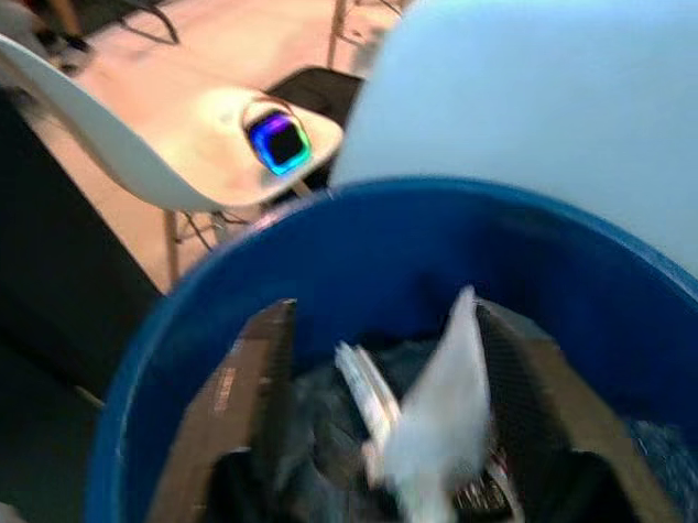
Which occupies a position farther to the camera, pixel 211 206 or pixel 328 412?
pixel 211 206

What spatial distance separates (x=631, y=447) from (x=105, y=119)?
566 mm

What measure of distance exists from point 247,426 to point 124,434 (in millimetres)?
135

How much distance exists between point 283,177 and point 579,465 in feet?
2.220

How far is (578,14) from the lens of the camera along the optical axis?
0.872 feet

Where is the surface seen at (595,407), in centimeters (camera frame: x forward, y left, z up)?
(7.3, -4.0, -2.4)

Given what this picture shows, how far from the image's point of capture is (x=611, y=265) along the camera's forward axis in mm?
252

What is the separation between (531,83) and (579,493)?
28.1 centimetres

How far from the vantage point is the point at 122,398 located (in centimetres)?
18.4

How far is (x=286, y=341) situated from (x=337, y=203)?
0.647 ft

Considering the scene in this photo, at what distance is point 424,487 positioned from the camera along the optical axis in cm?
23.8

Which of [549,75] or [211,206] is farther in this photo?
[211,206]

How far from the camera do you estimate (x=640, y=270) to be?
0.787ft

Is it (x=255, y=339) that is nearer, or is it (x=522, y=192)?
(x=255, y=339)

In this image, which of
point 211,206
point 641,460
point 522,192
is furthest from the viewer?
point 211,206

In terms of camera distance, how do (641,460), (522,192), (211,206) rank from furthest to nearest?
(211,206), (522,192), (641,460)

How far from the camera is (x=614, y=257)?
9.81 inches

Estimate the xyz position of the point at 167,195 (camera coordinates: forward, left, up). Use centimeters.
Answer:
(65.9, 26.9, 9.8)

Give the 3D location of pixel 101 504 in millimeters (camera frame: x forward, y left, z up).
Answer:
(157, 87, -86)

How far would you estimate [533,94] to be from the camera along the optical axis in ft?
0.958

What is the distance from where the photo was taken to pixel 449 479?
0.234 meters

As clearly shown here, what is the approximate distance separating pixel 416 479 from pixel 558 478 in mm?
186

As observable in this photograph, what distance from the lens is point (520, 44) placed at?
284 millimetres
